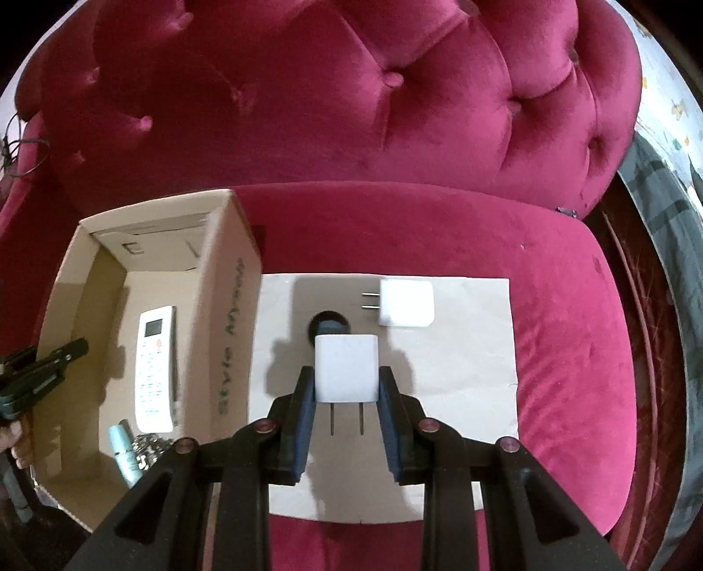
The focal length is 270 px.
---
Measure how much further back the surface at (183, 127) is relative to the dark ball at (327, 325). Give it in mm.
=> 44 mm
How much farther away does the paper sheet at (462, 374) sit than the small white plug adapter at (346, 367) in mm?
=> 127 mm
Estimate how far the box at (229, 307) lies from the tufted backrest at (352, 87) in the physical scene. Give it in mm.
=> 280 mm
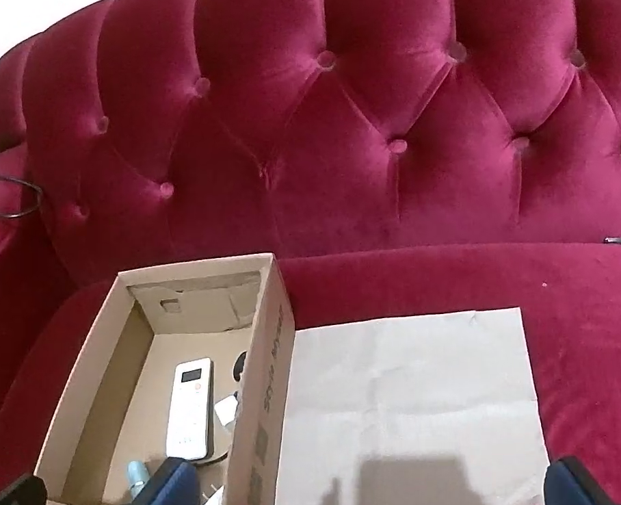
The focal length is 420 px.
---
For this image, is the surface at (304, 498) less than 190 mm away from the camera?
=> No
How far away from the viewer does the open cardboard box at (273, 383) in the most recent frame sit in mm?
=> 403 mm
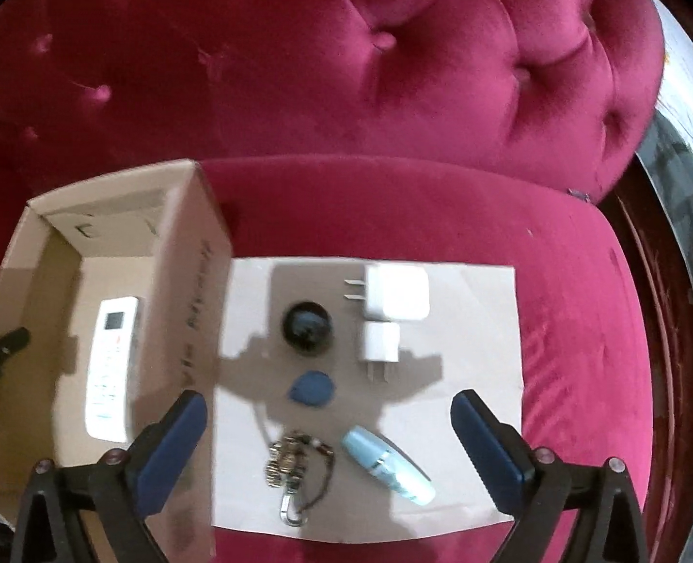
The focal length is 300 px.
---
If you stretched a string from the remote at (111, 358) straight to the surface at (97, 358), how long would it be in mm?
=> 20 mm
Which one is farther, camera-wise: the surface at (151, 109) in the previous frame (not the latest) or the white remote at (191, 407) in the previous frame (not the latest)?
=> The surface at (151, 109) in the previous frame (not the latest)
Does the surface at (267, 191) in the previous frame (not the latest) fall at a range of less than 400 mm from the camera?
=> No
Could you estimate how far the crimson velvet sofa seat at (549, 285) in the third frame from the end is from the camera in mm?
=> 281 mm
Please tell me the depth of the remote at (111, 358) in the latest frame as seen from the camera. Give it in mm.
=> 198 mm
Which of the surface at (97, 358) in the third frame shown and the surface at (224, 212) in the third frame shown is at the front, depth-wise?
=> The surface at (97, 358) in the third frame shown
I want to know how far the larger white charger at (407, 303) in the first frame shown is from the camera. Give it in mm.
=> 240 mm
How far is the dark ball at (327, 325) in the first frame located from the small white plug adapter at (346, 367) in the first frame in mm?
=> 109 mm
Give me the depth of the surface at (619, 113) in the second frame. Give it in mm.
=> 467 mm
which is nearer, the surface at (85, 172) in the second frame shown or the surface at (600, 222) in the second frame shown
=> The surface at (600, 222) in the second frame shown
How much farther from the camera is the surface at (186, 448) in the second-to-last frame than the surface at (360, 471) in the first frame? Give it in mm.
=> 182 mm
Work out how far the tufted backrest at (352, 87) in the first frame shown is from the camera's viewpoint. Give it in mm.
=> 246 mm
